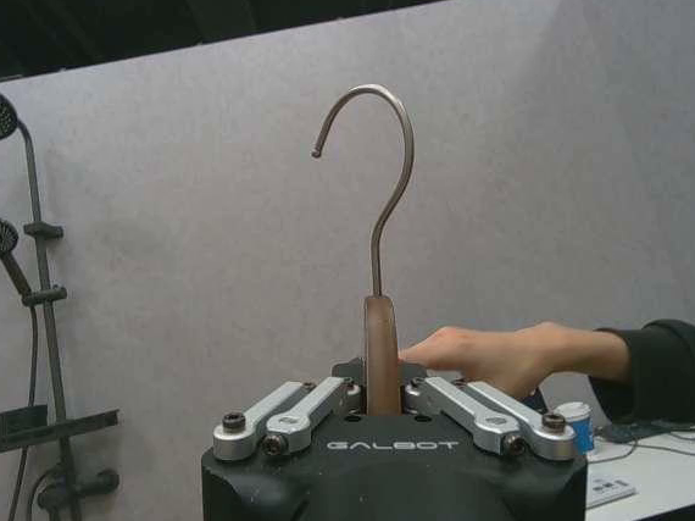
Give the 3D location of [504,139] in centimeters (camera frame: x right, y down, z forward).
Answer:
(49.6, -38.2, 150.5)

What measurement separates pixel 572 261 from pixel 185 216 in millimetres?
1175

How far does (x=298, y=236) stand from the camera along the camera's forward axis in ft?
4.70

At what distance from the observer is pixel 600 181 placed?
148.7cm

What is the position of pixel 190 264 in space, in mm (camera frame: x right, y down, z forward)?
(-459, 11, 1411)

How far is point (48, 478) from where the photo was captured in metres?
1.27

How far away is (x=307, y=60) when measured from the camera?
153.8 centimetres

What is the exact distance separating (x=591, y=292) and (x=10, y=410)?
5.355ft

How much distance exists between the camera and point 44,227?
1351 millimetres

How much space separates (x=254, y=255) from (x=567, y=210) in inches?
38.14

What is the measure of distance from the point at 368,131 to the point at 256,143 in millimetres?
350

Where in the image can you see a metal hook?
(410, 160)

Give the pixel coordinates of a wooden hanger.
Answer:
[382, 355]

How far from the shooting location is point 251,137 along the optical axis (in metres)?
1.49

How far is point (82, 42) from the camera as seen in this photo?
4149 mm

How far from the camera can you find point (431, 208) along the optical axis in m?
1.46
